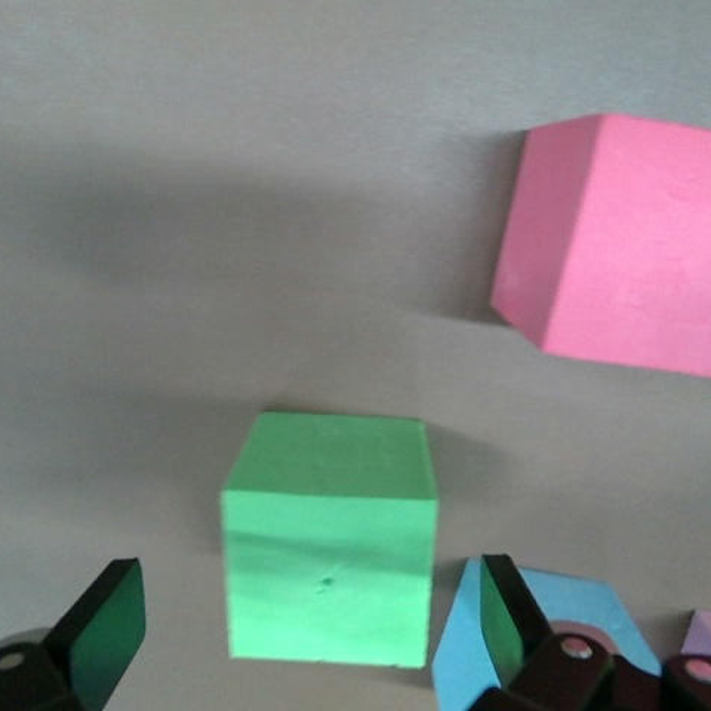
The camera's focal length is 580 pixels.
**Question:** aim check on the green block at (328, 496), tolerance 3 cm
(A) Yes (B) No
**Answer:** (A)

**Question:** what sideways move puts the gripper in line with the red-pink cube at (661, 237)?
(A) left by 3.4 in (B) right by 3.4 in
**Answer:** (B)

